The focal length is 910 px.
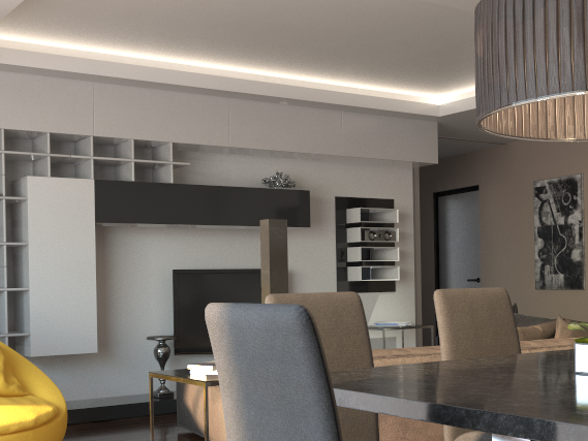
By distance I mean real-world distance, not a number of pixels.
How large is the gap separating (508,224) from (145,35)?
5269 mm

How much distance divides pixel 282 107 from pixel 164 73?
1.20m

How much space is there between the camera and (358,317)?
2.96 m

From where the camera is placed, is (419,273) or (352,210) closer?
(352,210)

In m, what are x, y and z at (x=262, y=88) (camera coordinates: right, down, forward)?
(-0.24, -1.06, 7.43)

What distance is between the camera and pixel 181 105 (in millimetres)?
7260

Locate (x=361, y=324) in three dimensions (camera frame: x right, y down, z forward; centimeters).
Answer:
(22, 34, 295)

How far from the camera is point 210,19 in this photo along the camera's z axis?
595 cm

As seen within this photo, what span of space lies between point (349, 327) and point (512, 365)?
0.62m

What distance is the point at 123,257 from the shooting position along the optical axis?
7.31 m

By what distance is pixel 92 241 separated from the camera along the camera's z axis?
678cm

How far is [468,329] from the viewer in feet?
10.5

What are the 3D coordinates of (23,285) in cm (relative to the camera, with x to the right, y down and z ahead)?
(-194, 47, 663)

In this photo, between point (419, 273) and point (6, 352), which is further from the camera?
point (419, 273)

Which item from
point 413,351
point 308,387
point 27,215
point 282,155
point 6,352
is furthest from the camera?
point 282,155

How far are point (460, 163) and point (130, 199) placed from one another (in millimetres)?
5238

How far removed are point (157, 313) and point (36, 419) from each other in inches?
121

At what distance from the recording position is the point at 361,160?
27.6 ft

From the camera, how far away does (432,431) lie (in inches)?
160

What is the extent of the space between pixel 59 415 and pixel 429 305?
24.7 feet

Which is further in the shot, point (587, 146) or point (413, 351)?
point (587, 146)

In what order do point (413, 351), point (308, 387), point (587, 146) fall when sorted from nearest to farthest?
1. point (308, 387)
2. point (413, 351)
3. point (587, 146)

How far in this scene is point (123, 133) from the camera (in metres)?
6.98
